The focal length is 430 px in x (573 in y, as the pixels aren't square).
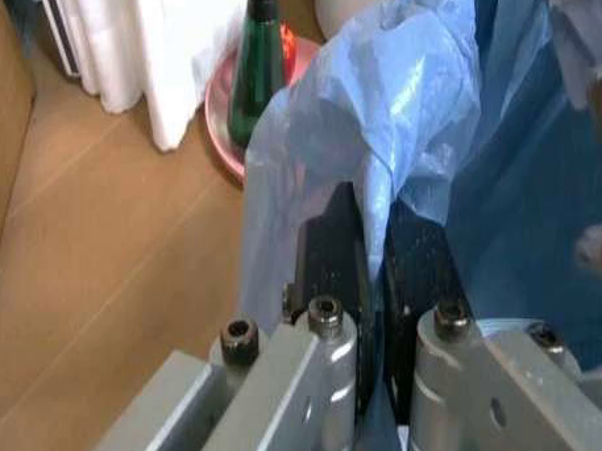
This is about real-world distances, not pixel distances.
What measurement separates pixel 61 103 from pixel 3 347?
0.229 metres

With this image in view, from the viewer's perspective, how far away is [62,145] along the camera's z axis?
1.702 ft

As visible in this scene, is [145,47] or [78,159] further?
[78,159]

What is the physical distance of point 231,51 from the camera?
1.829ft

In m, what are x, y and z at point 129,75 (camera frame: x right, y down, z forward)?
(-0.202, -0.134, 0.514)

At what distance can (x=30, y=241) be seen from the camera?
1.547 feet

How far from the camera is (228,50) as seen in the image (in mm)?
550

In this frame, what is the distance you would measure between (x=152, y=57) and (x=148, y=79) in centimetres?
2.5

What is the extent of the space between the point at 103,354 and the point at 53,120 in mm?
235

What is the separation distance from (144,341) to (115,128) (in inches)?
8.31

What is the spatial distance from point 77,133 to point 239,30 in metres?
0.218

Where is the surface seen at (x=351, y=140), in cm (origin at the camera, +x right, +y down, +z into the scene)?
(1.3, -1.6, 10.7)

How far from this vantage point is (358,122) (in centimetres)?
9.9

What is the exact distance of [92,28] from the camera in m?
0.452

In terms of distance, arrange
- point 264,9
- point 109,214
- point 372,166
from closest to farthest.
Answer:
point 372,166
point 264,9
point 109,214

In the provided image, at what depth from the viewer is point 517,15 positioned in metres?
0.128

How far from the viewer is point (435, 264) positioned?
0.313 feet

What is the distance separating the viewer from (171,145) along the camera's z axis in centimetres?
52.5

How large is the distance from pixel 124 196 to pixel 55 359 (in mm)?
147

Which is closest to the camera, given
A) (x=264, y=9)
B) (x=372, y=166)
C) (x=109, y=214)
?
(x=372, y=166)

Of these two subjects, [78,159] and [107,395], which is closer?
[107,395]

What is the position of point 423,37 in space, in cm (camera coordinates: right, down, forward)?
(3.0, -3.4, 10.1)

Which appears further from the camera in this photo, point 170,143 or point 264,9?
point 170,143
